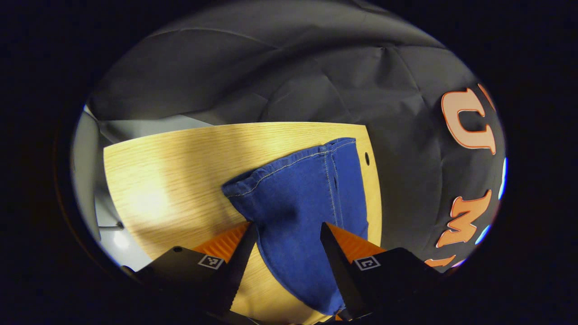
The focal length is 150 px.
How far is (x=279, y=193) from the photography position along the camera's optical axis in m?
0.183

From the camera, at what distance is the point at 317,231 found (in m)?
0.222

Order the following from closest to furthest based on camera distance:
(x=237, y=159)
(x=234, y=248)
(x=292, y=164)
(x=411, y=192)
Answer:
(x=234, y=248) < (x=237, y=159) < (x=292, y=164) < (x=411, y=192)

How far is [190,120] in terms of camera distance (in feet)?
2.421

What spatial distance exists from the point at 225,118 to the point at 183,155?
896mm

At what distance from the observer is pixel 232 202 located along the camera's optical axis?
0.137 metres

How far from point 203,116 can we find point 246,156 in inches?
34.20

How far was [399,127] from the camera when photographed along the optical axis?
0.519m

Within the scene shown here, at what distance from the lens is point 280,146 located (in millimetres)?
201

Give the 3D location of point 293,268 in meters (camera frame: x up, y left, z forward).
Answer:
(-0.176, -0.007, 0.166)

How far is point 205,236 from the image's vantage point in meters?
0.108

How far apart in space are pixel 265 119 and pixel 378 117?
64.4cm

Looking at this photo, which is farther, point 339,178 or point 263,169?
point 339,178

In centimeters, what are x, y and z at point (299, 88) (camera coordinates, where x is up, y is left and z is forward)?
(43.7, -5.2, 62.7)

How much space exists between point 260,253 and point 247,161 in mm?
127

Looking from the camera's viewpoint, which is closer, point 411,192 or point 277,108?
point 411,192

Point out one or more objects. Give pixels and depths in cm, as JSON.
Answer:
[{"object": "table", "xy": [366, 158], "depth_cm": 53.8}, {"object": "cuffs", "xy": [289, 162], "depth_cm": 20.3}]

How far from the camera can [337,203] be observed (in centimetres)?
28.6
